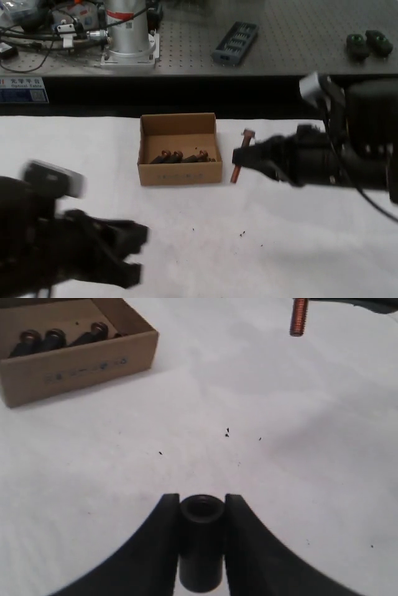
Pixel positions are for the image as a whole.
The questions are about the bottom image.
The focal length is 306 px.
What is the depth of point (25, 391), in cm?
27.9
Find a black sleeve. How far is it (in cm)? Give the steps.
Location: (201, 538)
Opposite edges: (180, 543), (224, 544)
Span in pixels = √((224 - 180)² + (544 - 543)²) = 44 px
Real span ≈ 1.5 cm
Depth = focal length · real span / span in pixels = 306 · 1.5 / 44 = 10.4 cm
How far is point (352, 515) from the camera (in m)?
0.32
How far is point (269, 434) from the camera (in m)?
0.36
